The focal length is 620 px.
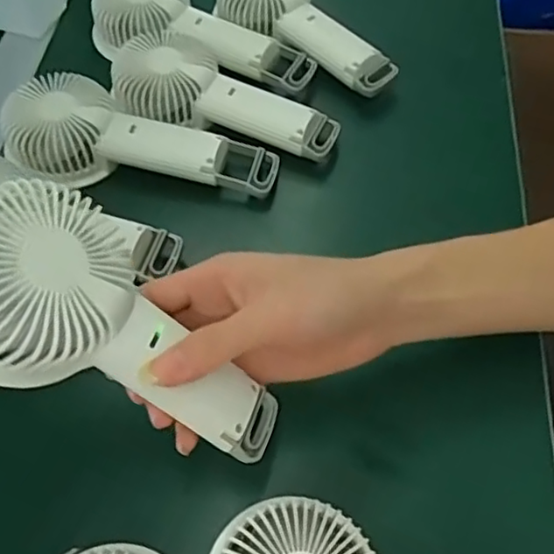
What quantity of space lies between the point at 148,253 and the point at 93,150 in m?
0.095

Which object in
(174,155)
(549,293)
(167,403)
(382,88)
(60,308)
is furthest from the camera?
(382,88)

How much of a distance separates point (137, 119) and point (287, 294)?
23.2 cm

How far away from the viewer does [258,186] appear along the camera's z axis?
0.445 m

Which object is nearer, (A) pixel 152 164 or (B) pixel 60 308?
(B) pixel 60 308

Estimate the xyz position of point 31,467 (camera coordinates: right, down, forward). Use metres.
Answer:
(-0.198, 0.154, 0.500)

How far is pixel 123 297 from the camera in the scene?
0.278 meters

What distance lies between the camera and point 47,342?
259mm

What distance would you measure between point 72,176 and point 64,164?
0.012 m

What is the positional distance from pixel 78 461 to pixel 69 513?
0.040 metres

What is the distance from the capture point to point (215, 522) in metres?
0.517

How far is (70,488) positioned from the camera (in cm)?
50.6

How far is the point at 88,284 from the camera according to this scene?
268 millimetres

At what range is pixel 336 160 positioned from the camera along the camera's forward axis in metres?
0.479

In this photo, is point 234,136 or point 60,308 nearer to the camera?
point 60,308

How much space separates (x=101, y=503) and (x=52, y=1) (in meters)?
0.430

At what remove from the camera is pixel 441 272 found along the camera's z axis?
338 millimetres

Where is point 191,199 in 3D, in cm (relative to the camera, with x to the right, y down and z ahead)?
(-6.4, -5.8, 46.0)

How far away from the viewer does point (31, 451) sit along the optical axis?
1.652ft

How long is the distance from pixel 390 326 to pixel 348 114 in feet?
0.766

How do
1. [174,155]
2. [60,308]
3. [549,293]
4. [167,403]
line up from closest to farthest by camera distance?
[60,308]
[167,403]
[549,293]
[174,155]

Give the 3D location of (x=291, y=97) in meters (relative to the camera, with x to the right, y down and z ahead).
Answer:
(0.011, -0.143, 0.492)

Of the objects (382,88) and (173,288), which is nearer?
(173,288)
